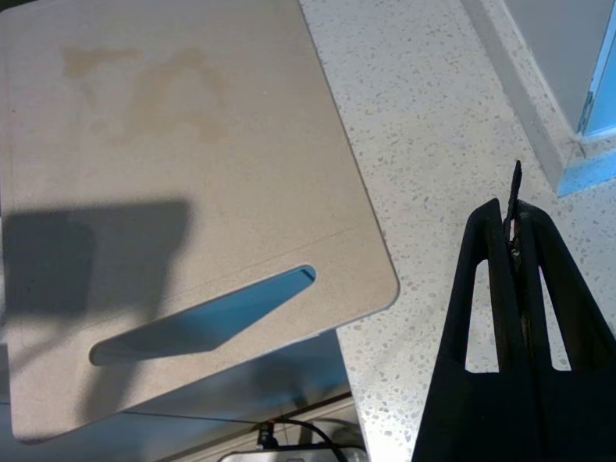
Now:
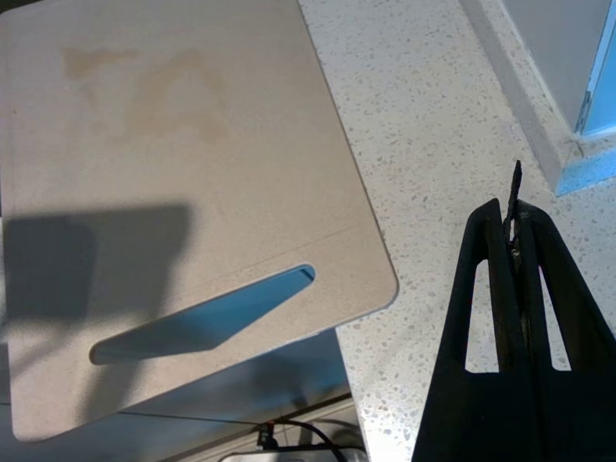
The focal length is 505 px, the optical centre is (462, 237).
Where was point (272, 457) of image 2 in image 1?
[272, 456]
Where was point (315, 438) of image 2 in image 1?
[315, 437]
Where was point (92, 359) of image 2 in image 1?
[91, 359]
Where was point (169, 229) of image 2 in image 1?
[169, 228]
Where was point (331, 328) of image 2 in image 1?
[332, 329]
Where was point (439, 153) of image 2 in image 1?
[441, 153]
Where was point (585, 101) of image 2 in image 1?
[587, 101]
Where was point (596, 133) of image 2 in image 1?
[598, 134]
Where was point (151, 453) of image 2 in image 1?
[152, 452]
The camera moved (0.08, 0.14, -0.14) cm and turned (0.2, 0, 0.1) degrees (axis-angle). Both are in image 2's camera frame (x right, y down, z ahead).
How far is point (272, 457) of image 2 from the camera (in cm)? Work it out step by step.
Same point in image 1: (272, 456)
Lens distortion: small
Corrected for the turn = (272, 456) rotated by (-0.2, 0, -0.1) degrees = (272, 458)
Disparity in y = 458 - 457 = 1 px, too small to triangulate
Depth by eye ≈ 101.5 cm
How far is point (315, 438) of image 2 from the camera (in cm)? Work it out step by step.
Same point in image 1: (315, 437)
Lens distortion: small
Corrected for the turn = (315, 437) rotated by (-0.2, 0, -0.1) degrees = (315, 439)
Disparity in y = 439 - 438 = 1 px, too small to triangulate
Depth by eye ≈ 103.5 cm
